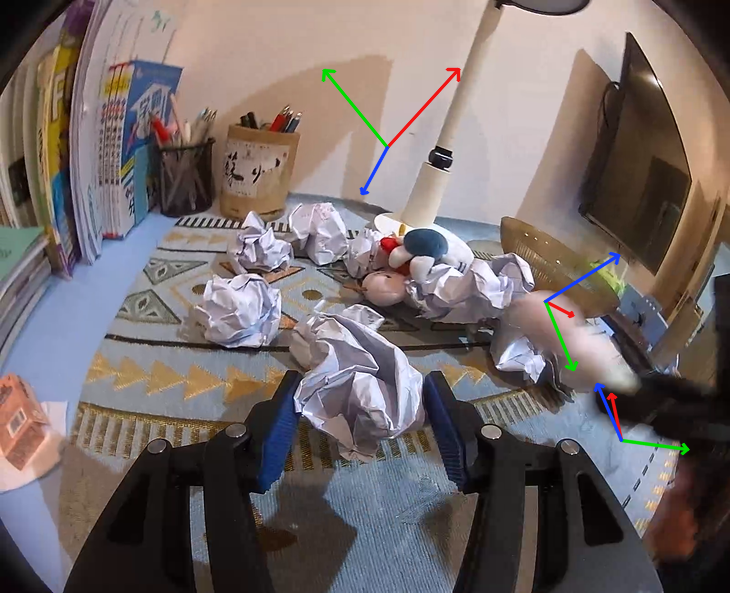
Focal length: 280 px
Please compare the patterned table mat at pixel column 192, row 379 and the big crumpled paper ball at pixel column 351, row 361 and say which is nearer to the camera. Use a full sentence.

Between the patterned table mat at pixel column 192, row 379 and the big crumpled paper ball at pixel column 351, row 361, the one that comes first in depth is the big crumpled paper ball.

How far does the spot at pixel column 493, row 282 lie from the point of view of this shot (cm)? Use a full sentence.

Seen from the camera, the spot at pixel column 493, row 282 lies at a depth of 18.5 centimetres.

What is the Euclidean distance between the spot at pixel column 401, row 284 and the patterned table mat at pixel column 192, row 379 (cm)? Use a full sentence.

The direct distance between the spot at pixel column 401, row 284 and the patterned table mat at pixel column 192, row 379 works out to 17.1 centimetres.

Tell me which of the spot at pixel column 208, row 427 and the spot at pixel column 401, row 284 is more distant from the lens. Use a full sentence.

Of the spot at pixel column 208, row 427 and the spot at pixel column 401, row 284, the camera is farther from the spot at pixel column 401, row 284.

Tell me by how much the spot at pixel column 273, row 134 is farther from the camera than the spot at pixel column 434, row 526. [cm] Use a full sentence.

Relative to the spot at pixel column 434, row 526, the spot at pixel column 273, row 134 is further back by 15.1 centimetres.

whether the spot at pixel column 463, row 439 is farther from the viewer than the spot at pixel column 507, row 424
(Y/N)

N

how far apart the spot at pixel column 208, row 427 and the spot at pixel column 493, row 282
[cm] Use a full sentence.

Between the spot at pixel column 208, row 427 and the spot at pixel column 493, row 282, the distance is 20.7 centimetres.

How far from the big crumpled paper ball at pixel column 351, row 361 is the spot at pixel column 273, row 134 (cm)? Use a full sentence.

The vector from the spot at pixel column 273, row 134 to the big crumpled paper ball at pixel column 351, row 361 has a length of 28.3 centimetres.

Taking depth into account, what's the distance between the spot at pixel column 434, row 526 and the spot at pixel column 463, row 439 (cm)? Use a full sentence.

A string stretched from the spot at pixel column 434, row 526 to the spot at pixel column 463, row 439 would measure 9.3 centimetres.

